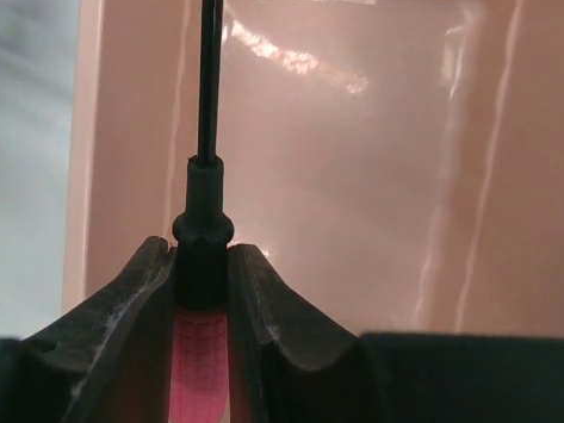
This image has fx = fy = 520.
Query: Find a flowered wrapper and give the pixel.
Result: I can't spot any flowered wrapper.
